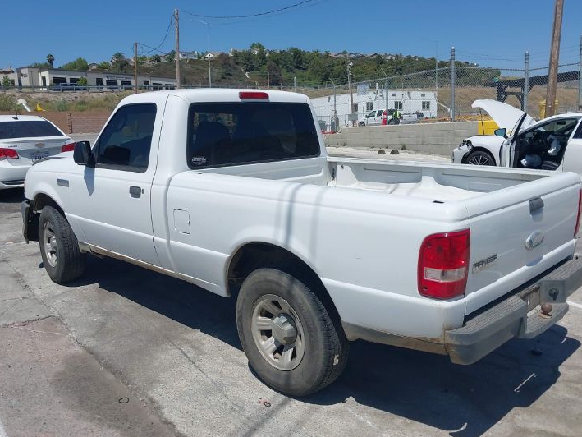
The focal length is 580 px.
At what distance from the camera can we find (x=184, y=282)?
6252 mm

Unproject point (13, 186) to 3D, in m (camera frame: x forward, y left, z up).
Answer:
(11.15, 5.39, 0.63)

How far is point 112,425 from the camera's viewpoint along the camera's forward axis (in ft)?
11.6

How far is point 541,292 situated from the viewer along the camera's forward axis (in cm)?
376

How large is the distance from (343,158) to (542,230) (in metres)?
2.38

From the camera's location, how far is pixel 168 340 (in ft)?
15.7

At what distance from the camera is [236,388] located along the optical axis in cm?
400

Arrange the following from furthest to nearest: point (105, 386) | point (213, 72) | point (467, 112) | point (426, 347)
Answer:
point (213, 72)
point (467, 112)
point (105, 386)
point (426, 347)

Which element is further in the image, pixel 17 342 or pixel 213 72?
pixel 213 72

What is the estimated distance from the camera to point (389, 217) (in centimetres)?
311

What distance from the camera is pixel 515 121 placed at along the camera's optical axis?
1053 cm

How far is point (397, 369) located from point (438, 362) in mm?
360

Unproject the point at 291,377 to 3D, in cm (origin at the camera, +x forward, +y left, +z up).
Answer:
(378, 0, -104)

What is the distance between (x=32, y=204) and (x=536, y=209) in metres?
5.14

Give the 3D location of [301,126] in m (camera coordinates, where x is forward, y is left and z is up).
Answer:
(5.51, -0.10, 0.87)

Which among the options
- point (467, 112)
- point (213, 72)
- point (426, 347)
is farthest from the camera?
point (213, 72)

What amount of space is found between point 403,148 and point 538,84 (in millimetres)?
4851

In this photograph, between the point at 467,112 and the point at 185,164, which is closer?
the point at 185,164

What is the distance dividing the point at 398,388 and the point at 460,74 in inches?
667

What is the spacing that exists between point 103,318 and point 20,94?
73.9m

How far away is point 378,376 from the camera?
420 cm

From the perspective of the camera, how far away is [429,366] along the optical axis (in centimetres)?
437

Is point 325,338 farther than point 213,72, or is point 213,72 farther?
point 213,72
